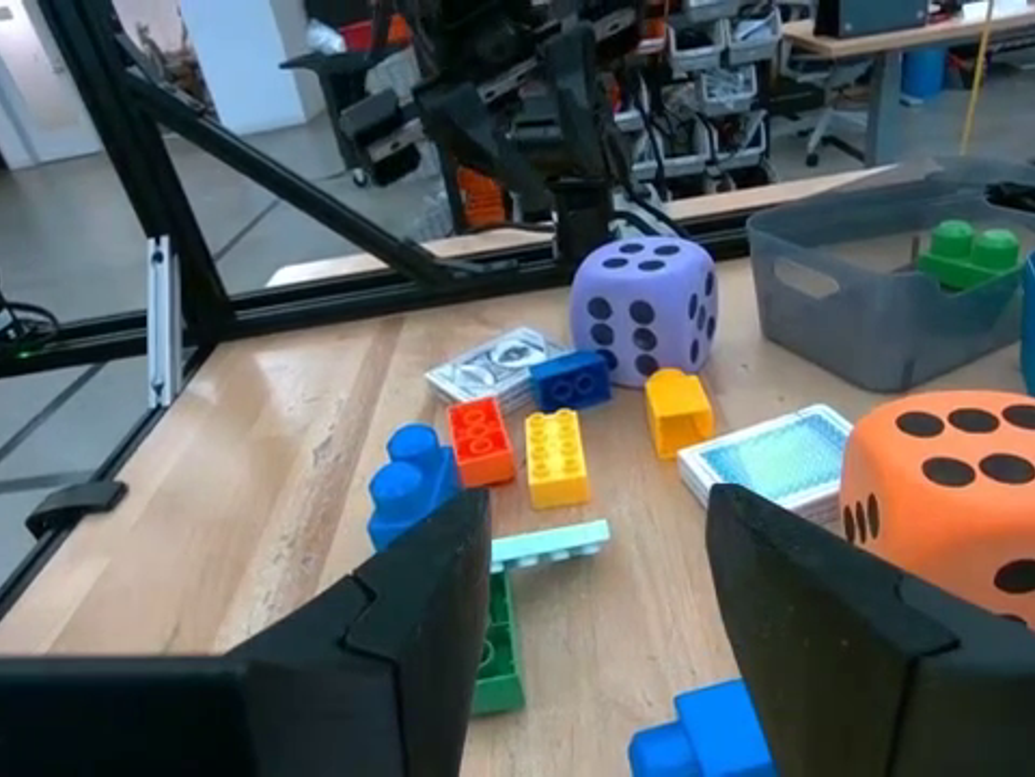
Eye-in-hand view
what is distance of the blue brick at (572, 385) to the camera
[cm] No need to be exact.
About 46 cm
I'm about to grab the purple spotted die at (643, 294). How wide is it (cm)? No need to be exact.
About 10 cm
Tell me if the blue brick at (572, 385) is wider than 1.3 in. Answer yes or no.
Yes
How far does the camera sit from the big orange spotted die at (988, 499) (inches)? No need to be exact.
About 9 in
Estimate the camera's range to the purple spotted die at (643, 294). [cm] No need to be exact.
About 43 cm
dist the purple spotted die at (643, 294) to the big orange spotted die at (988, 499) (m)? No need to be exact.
About 0.23 m
